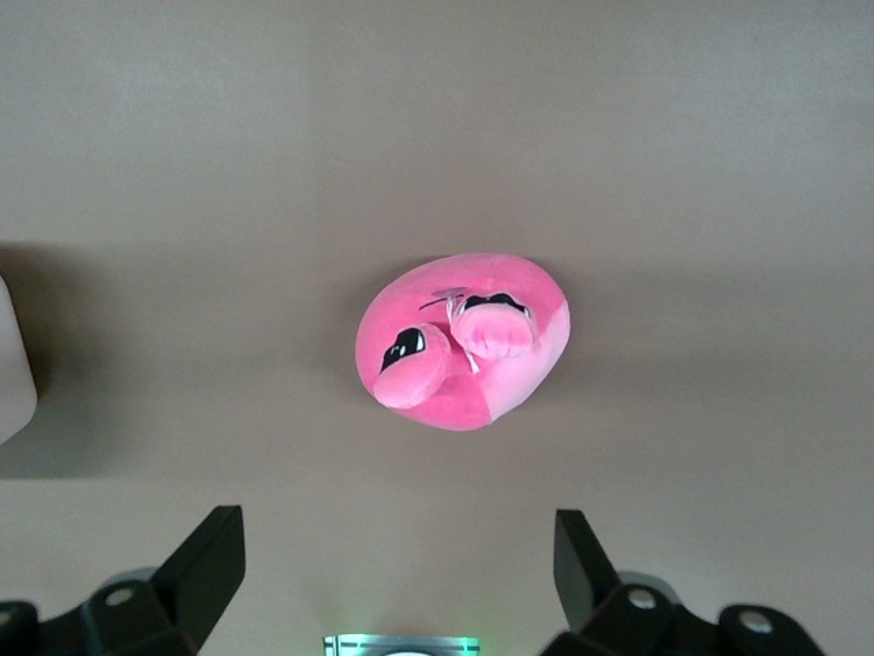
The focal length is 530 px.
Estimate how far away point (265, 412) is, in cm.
56.2
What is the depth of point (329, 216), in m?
0.498
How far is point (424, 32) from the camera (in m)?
0.448
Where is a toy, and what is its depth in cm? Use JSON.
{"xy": [466, 334], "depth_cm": 33.8}
